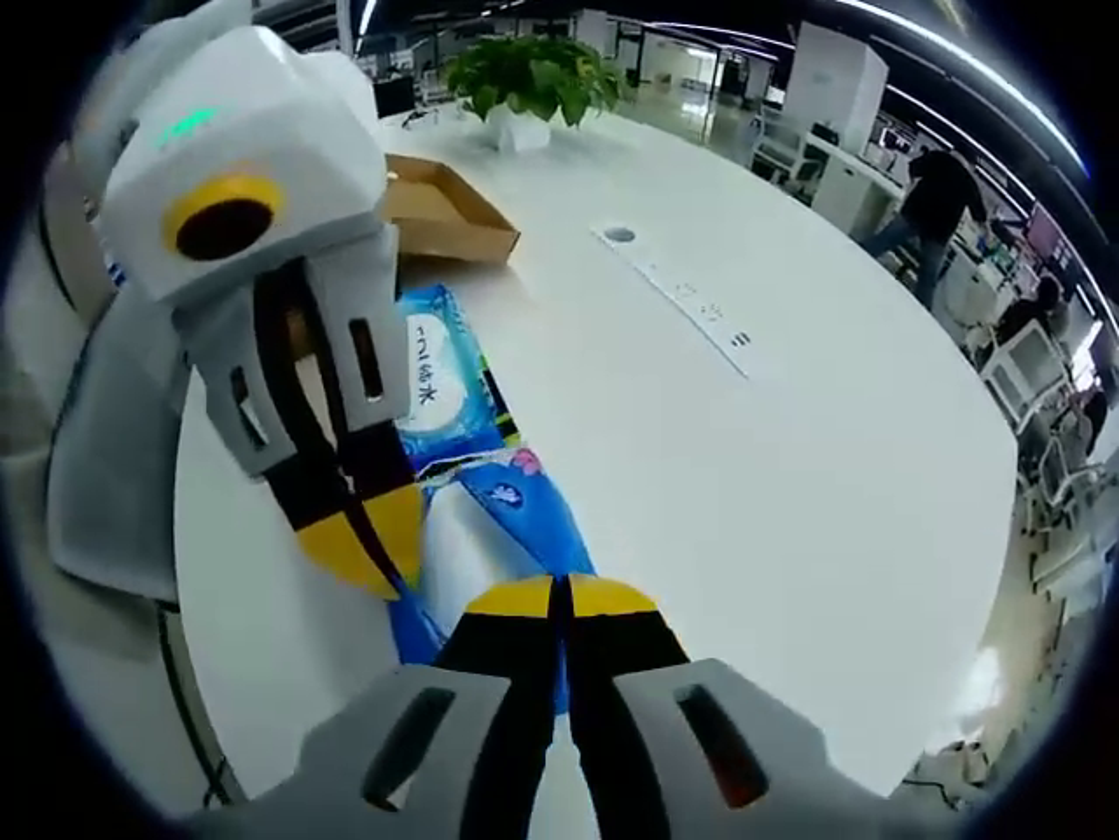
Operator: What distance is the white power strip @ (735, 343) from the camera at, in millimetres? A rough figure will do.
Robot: 328
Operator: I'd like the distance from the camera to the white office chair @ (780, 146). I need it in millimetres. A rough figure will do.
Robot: 1971
